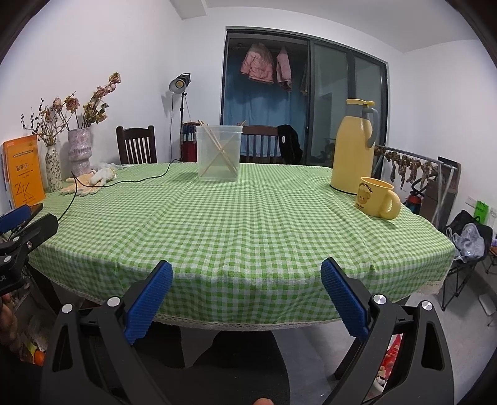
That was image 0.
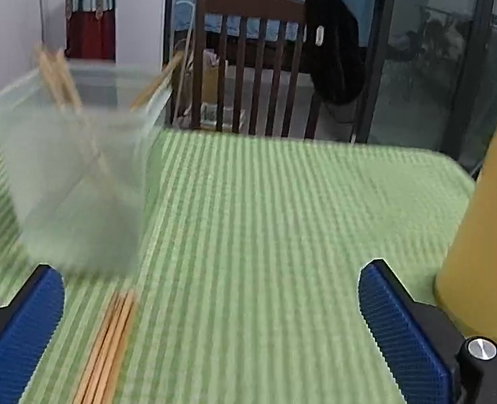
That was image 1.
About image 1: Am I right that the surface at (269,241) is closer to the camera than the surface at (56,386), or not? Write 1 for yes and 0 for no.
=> 0
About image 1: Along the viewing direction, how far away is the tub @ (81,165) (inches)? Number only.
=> 12.9
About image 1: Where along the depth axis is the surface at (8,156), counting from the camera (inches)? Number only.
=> 12.8
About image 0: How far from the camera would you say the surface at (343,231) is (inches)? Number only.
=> 12.4
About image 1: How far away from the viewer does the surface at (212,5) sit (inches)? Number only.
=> 41.2
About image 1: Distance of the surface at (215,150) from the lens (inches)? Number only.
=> 25.8
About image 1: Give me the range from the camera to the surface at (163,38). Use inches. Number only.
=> 73.0
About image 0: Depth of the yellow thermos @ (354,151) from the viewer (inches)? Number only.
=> 19.9
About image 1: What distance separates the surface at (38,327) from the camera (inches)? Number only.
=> 3.7
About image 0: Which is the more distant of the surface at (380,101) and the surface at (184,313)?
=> surface at (380,101)
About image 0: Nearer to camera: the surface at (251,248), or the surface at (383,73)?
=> surface at (251,248)
